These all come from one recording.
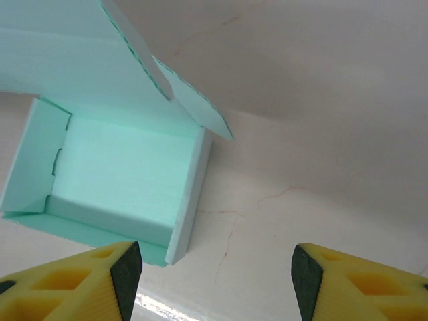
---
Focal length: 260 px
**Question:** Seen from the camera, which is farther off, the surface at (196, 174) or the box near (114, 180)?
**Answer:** Comparing how far the surface at (196, 174) and the box near (114, 180) are from the camera, the farther is the box near (114, 180).

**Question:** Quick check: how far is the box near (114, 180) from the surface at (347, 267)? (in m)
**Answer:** A straight line from the box near (114, 180) to the surface at (347, 267) would be 0.212 metres long.

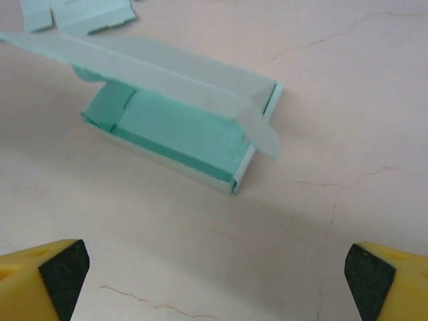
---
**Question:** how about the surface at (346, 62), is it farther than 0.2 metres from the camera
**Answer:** yes

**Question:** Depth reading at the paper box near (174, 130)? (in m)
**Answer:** The camera sees the paper box near (174, 130) at a depth of 0.267 metres.

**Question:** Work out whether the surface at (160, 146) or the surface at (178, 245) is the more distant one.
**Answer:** Between the surface at (160, 146) and the surface at (178, 245), the greater distance from the camera belongs to the surface at (160, 146).

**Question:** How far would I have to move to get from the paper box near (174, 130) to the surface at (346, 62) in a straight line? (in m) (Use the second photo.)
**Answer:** The distance from the paper box near (174, 130) to the surface at (346, 62) is 0.206 metres.

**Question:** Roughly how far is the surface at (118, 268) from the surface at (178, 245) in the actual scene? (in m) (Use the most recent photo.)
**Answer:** The actual distance between the surface at (118, 268) and the surface at (178, 245) is close to 0.053 metres.

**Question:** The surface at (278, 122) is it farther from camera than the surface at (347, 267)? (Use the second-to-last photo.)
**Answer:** yes

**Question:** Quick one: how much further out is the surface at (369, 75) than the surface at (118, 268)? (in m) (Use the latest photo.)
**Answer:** From the camera, the surface at (369, 75) is more distant than the surface at (118, 268) by 0.066 metres.

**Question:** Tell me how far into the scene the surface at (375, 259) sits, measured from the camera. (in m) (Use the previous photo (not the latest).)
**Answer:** The z-distance from the camera to the surface at (375, 259) is 0.195 metres.

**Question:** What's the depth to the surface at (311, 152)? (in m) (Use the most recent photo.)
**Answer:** The image puts the surface at (311, 152) at a depth of 0.251 metres.

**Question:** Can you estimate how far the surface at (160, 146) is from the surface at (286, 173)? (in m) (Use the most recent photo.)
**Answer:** Measured point to point, the surface at (286, 173) and the surface at (160, 146) are 0.123 metres apart.

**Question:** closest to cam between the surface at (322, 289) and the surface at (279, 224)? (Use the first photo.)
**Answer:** Of the surface at (322, 289) and the surface at (279, 224), the one in front from the camera's view is the surface at (322, 289).

